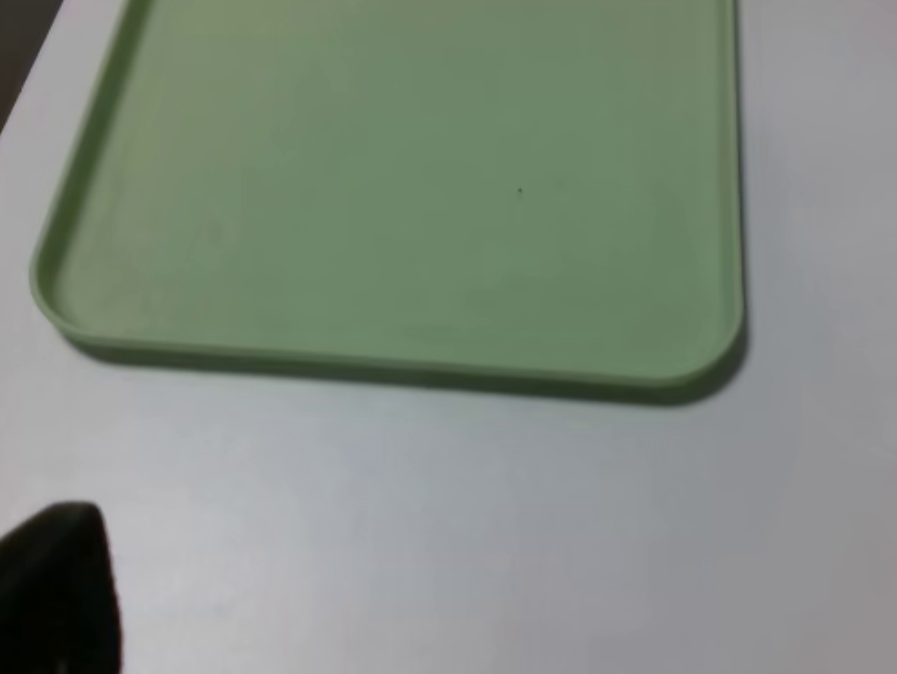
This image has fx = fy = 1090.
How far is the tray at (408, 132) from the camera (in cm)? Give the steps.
True size ≈ 26.6 cm
Edge pixels: (83, 125), (735, 125)
Apparent size = 735 - 83 = 652 px
Distance from the camera = focal length × true size / apparent size = 1090 × 26.6 / 652 = 44.5 cm
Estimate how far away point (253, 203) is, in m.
0.436
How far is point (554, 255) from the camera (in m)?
0.422
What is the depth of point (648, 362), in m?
0.397
